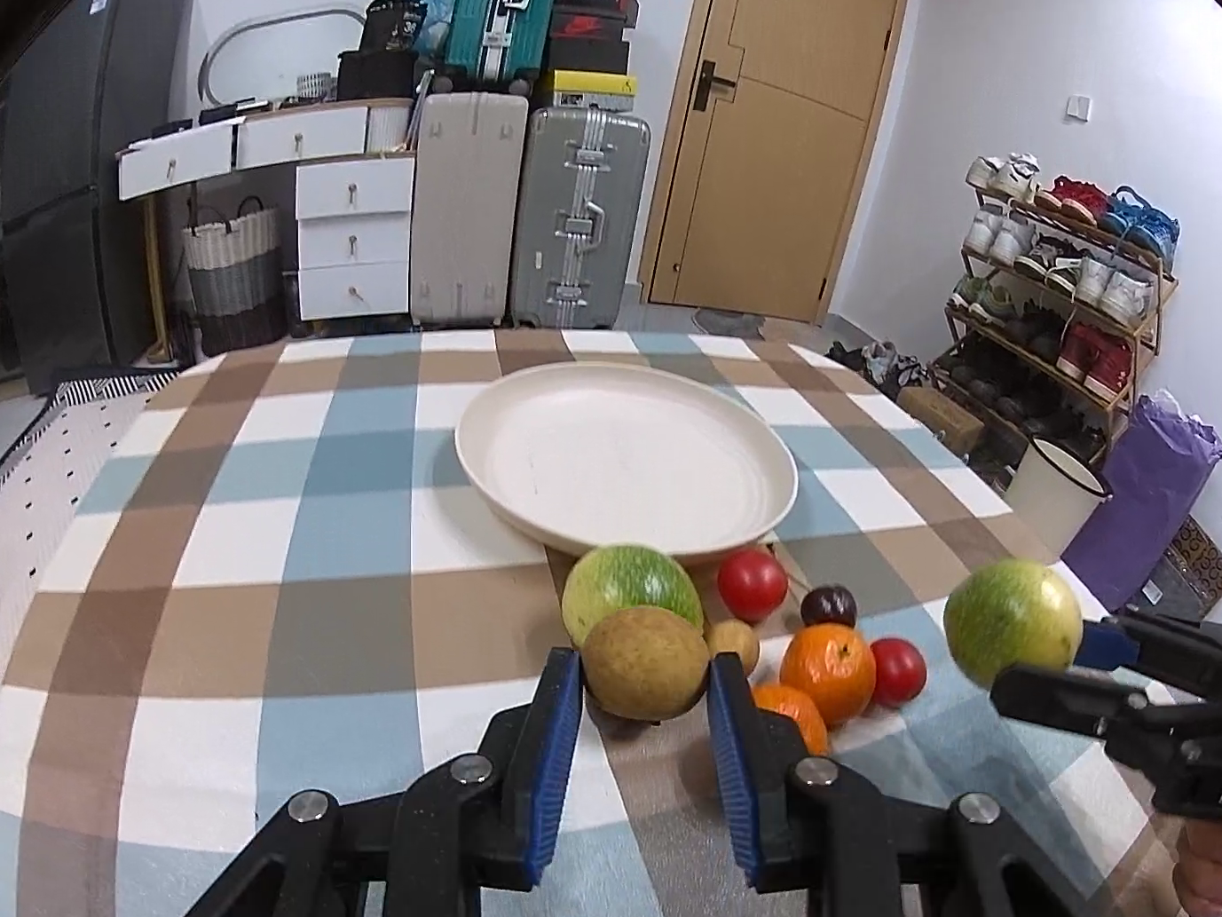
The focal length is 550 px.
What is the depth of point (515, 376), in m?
0.342
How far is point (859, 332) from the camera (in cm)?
219.5
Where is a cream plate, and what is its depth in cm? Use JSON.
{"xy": [626, 462], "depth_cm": 32.8}
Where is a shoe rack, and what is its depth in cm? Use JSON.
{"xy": [1068, 297], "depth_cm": 101.6}
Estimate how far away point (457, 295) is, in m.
1.430
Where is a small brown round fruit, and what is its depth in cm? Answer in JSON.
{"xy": [646, 663], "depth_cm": 11.3}
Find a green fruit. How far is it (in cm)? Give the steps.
Location: (633, 586)
Edge pixels: (560, 601), (692, 582)
Size in the image = sqrt((692 - 560)**2 + (601 - 582)**2) = 133 px
Physical size ~ 4.9 cm
Distance from the camera = focal length * physical size / size in the image = 550 * 4.9 / 133 = 20.3 cm
